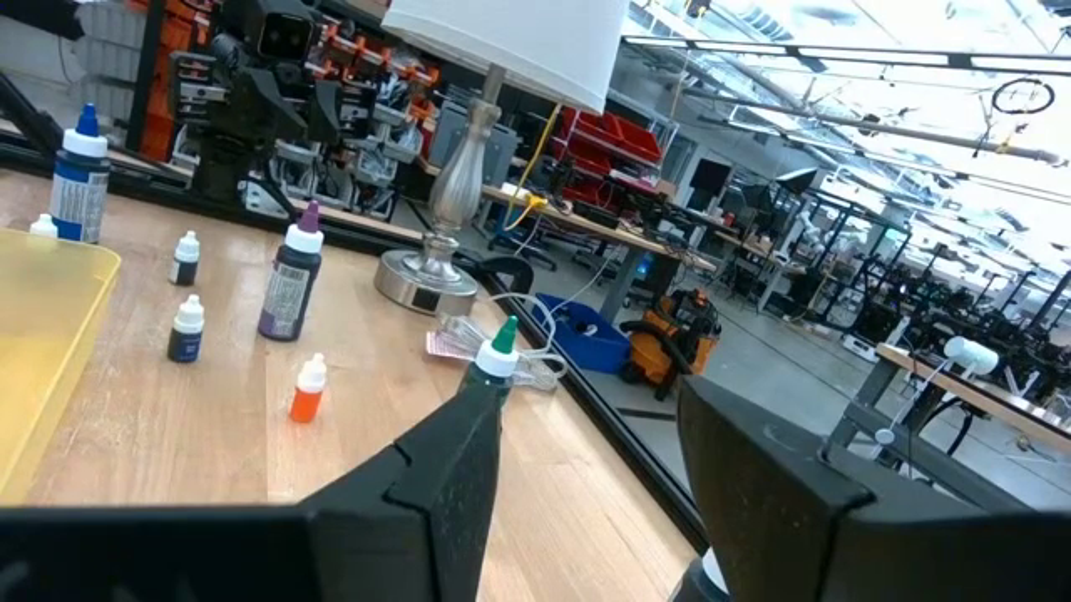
The way the orange bottle near (313,370) must go, vertically in the frame, to land at the tiny white-capped bottle near (188,249) is up.
The way the purple-capped bottle near (295,268) must go, vertically in the frame, to land at the orange bottle near (313,370) is down.
